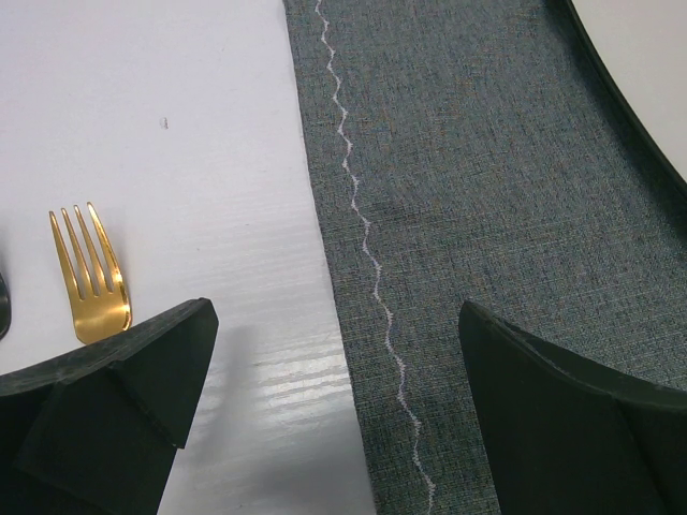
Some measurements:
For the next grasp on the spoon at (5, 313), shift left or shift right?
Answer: Left
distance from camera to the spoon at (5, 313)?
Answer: 0.176 meters
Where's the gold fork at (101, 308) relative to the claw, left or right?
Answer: Left
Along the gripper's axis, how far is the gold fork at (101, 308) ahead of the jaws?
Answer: 0.012 meters
